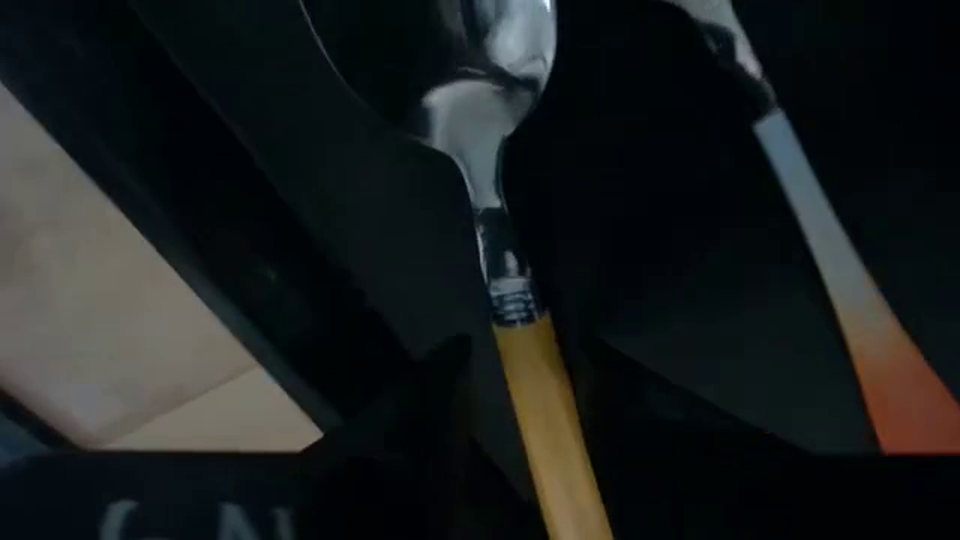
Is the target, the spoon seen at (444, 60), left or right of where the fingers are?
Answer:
I'd say left.
